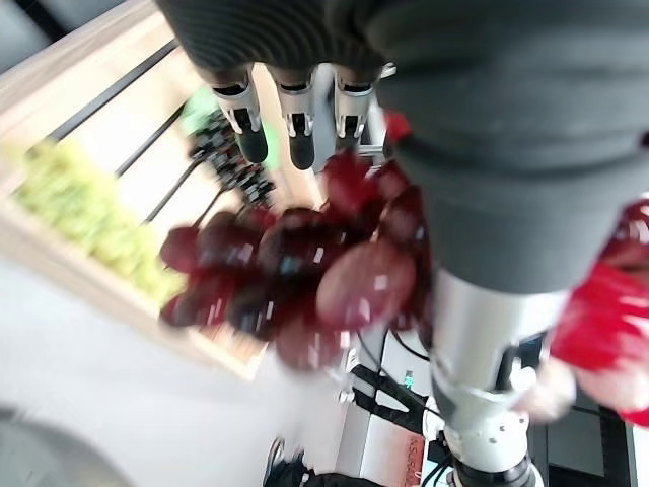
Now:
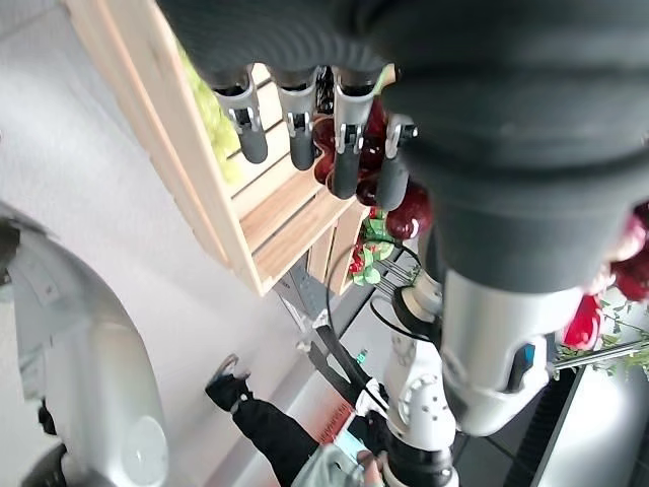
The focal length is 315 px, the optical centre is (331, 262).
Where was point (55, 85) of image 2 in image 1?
out of view
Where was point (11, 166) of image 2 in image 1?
out of view
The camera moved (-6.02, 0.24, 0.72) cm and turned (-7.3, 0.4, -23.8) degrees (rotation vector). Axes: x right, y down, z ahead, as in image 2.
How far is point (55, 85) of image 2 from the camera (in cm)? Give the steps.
Match in image 1: out of view, so can't triangulate
Estimated depth: about 62.3 cm
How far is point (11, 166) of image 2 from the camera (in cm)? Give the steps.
Match in image 1: out of view, so can't triangulate
Estimated depth: about 64.5 cm
